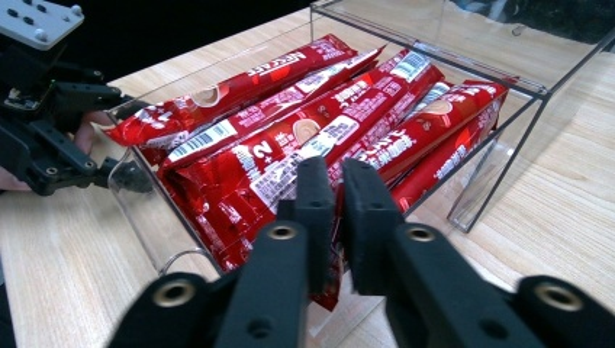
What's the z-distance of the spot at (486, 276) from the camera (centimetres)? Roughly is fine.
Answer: About 19 cm from the camera.
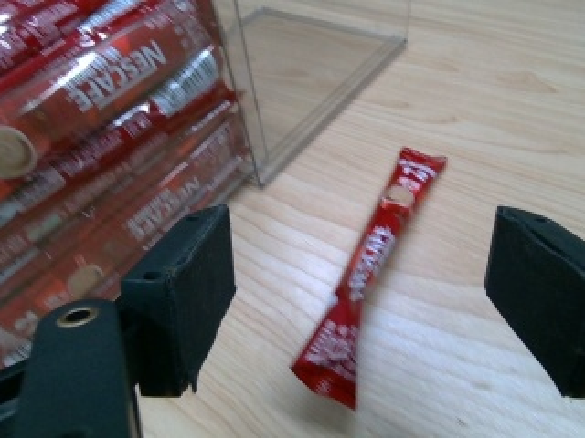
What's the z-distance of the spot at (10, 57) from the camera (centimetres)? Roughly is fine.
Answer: About 14 cm from the camera.
